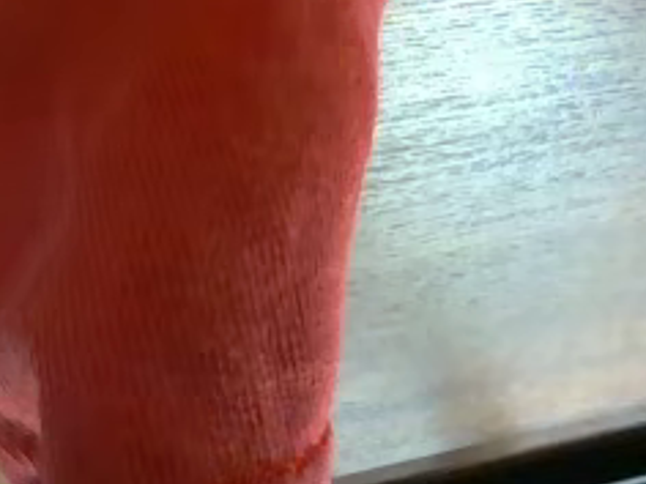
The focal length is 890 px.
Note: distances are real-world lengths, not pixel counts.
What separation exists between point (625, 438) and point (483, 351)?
13.3 cm

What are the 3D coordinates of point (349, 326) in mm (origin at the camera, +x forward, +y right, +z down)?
(327, 7, 30)

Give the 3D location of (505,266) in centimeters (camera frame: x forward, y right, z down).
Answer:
(33.8, 6.2, 0.8)

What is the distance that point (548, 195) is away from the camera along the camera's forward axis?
0.319m

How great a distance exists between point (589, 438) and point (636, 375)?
4.4 centimetres

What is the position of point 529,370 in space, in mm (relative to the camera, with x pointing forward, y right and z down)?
(392, 81, 52)

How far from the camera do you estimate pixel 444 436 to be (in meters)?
0.403

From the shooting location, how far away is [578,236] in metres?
0.341

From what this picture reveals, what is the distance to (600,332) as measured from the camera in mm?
390

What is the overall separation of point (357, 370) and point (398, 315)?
0.096 feet

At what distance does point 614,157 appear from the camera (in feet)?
1.045

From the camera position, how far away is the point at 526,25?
0.264 m

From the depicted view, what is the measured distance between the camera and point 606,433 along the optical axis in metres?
0.454

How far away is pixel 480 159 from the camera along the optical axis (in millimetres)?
295

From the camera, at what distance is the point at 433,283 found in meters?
0.329
